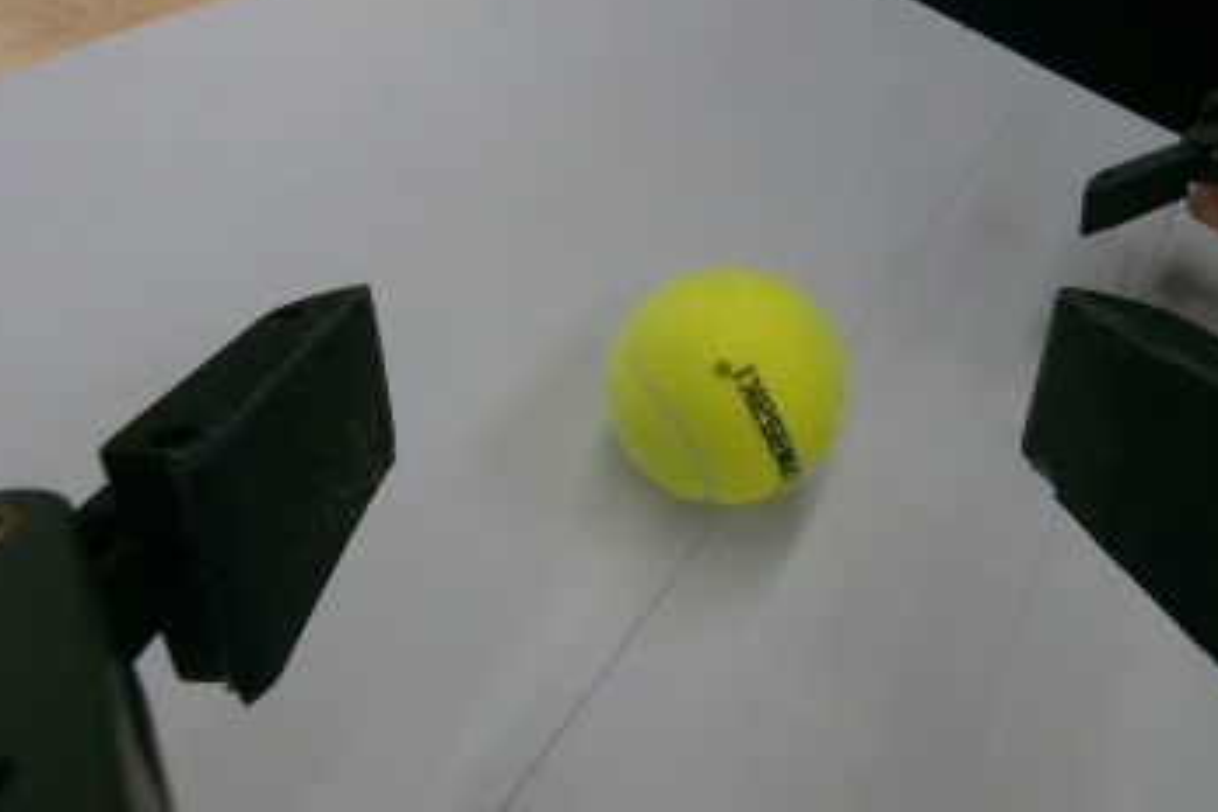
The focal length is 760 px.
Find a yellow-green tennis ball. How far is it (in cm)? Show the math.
Pixel: (726, 358)
Opposite edges: (610, 385), (841, 385)
Size in the image = 841 - 610 = 231 px
True size ≈ 6.1 cm
Depth = focal length · true size / size in the image = 760 · 6.1 / 231 = 20.1 cm
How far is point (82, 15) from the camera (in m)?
0.334
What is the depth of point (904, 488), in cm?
25.1
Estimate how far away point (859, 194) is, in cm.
33.6
